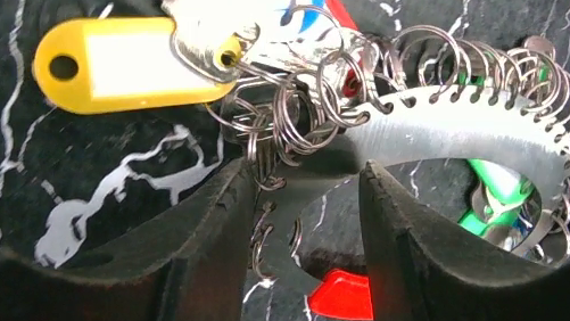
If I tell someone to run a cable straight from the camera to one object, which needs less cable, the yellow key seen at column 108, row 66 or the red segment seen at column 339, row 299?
the yellow key

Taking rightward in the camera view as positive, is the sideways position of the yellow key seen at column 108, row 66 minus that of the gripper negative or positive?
negative

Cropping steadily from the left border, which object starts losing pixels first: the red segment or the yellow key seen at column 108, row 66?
the yellow key

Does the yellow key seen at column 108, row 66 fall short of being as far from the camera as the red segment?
yes

